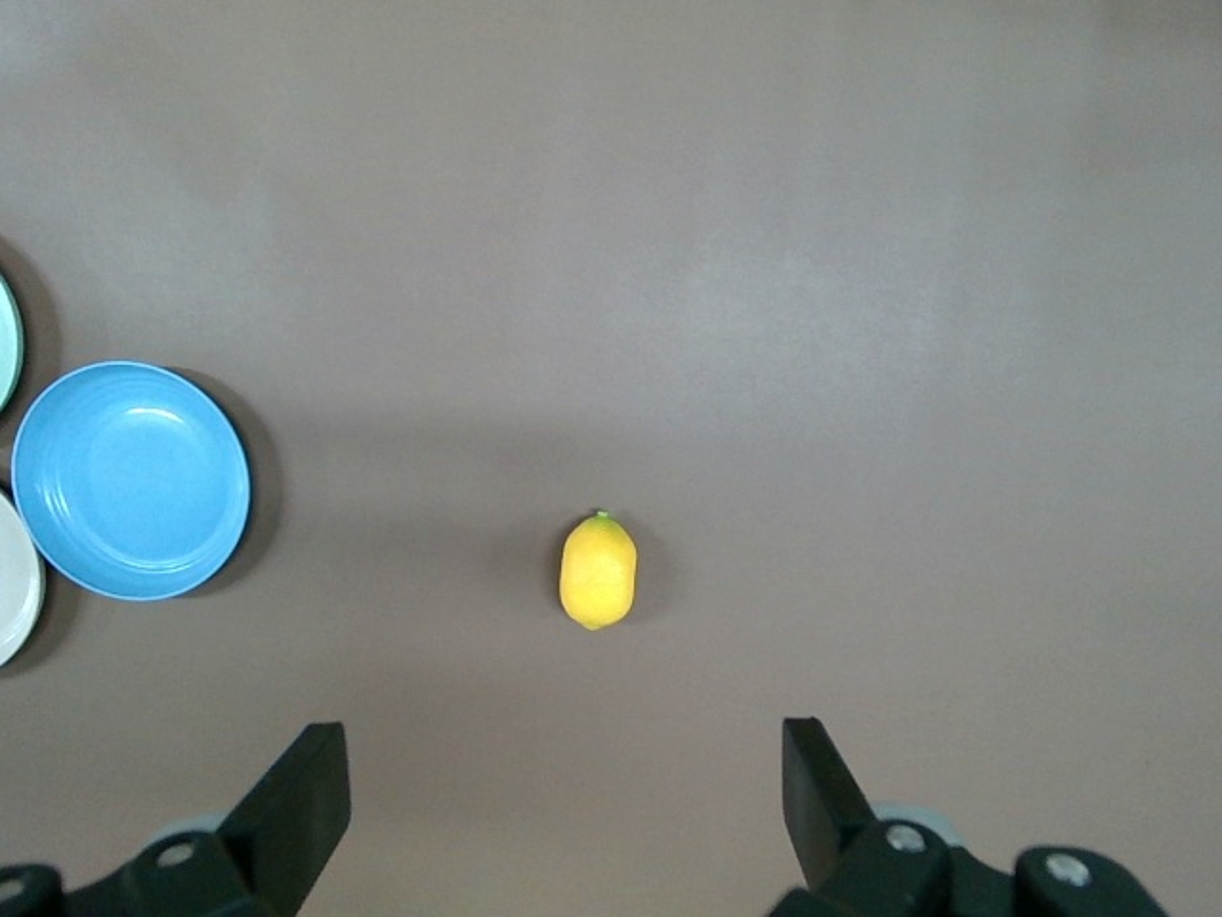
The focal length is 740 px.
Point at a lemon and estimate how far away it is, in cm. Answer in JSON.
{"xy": [600, 553], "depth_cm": 56.1}
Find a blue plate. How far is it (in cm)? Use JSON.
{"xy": [128, 459], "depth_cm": 62.0}
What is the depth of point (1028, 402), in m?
0.588
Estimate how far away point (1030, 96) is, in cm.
56.1
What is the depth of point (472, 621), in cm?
63.1
